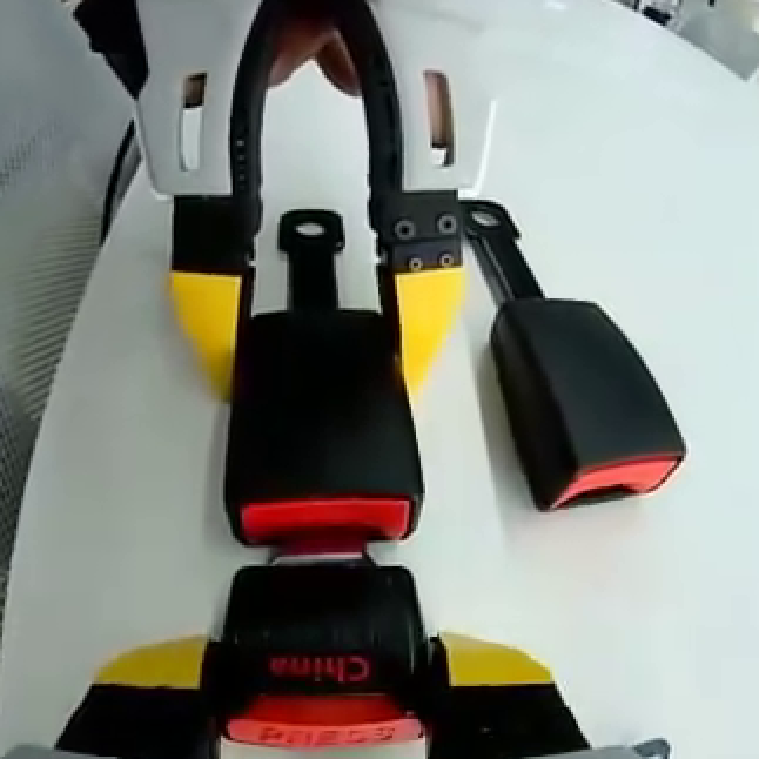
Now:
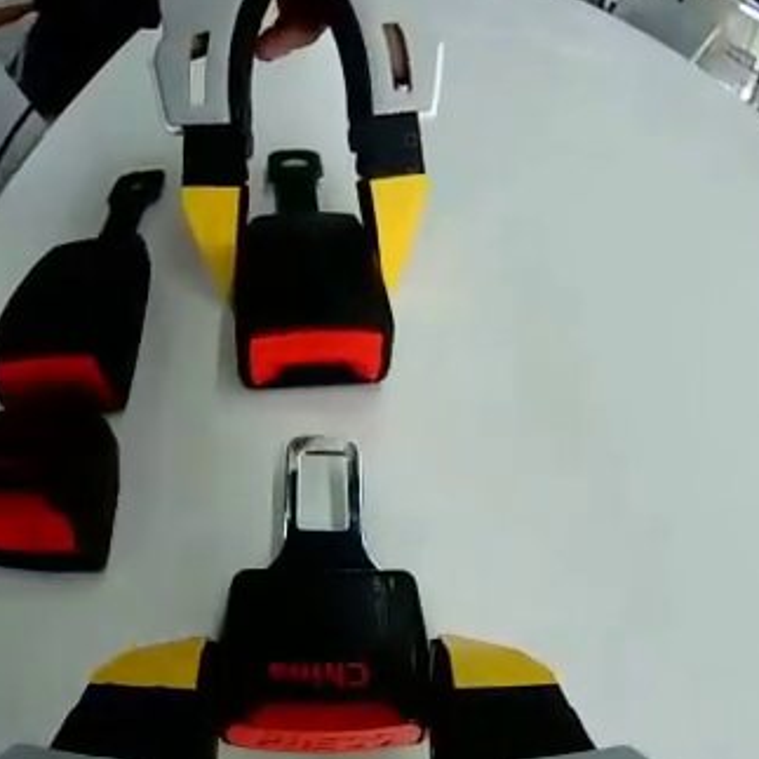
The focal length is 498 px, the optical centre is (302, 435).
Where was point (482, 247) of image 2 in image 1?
[674, 335]
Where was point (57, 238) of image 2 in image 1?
hidden
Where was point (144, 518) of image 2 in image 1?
hidden
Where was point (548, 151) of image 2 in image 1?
[690, 213]
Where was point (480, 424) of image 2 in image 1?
[703, 535]
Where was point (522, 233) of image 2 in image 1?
[698, 317]
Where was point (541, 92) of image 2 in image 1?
[662, 137]
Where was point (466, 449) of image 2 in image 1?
[696, 562]
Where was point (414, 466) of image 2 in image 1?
[664, 583]
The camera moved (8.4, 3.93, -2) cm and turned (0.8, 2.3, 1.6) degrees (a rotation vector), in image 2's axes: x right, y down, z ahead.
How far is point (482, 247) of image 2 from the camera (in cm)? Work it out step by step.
Match in image 1: (674, 335)
Lens distortion: too large to triangulate
Depth ≈ 21.5 cm
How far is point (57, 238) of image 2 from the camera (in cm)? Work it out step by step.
Match in image 1: hidden, so can't triangulate
Depth ≈ 21.8 cm
